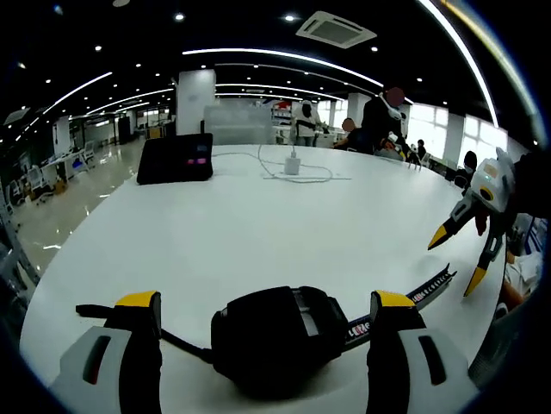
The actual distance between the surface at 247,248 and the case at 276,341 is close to 18.7 cm.
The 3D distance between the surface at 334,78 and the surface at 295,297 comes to 581.8 cm.
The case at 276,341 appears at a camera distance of 6.5 cm.
